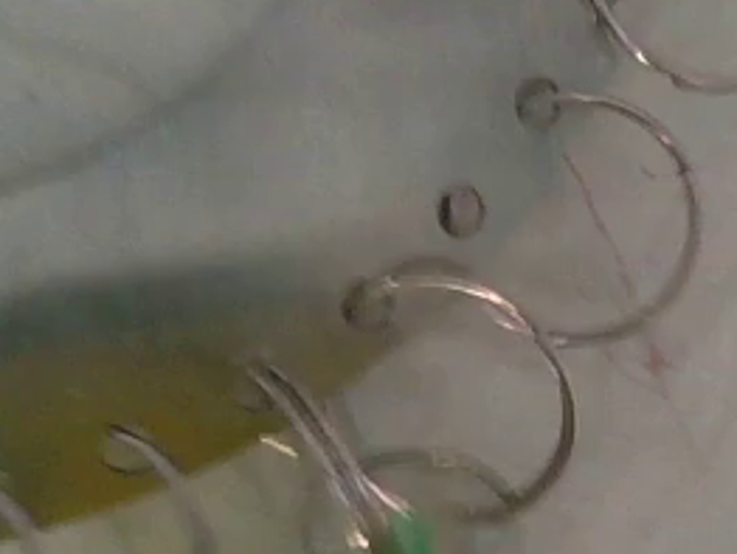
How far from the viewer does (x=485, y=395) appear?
0.106m

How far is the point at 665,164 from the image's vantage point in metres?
0.106

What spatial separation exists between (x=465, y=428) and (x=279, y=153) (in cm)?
3.2

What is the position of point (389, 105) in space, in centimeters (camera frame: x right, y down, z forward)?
(0.2, -1.5, 9.7)

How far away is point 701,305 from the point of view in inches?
4.35

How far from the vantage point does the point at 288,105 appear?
95mm

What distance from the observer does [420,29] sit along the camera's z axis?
97 mm

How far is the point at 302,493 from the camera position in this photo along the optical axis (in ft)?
0.339

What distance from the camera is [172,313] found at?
9.6 cm

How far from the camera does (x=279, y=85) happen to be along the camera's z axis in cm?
9.5

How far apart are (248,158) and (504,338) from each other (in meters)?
0.030

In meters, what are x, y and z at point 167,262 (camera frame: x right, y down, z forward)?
(-0.017, -0.001, 0.095)

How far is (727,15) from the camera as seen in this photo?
10.4 centimetres

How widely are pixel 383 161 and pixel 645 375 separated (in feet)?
0.117

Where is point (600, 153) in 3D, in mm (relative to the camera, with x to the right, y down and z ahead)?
(22, -12, 104)

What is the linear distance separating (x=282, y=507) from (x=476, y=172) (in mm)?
36

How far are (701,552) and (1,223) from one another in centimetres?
7.8
